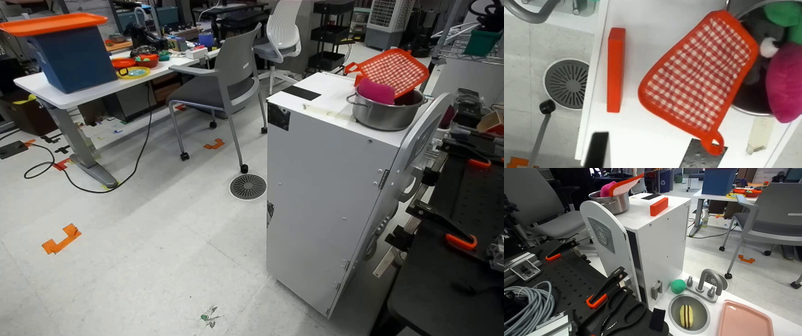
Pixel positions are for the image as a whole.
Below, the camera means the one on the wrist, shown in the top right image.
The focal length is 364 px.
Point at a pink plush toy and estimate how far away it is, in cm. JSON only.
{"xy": [793, 78], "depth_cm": 32.2}
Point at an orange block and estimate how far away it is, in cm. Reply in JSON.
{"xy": [616, 70], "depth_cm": 37.8}
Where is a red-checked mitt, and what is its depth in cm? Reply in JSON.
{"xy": [699, 76], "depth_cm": 33.1}
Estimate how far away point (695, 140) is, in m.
0.451
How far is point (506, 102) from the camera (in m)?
1.515
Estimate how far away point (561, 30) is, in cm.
129.1
